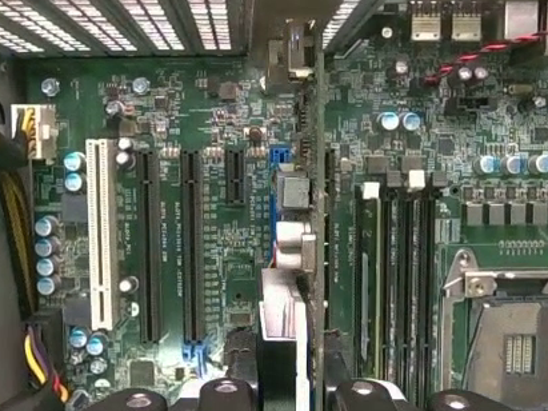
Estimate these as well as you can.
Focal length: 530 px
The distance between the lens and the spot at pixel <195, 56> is 23.9 cm.
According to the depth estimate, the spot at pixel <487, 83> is 24.7 cm from the camera.
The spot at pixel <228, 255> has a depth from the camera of 24.7 cm.
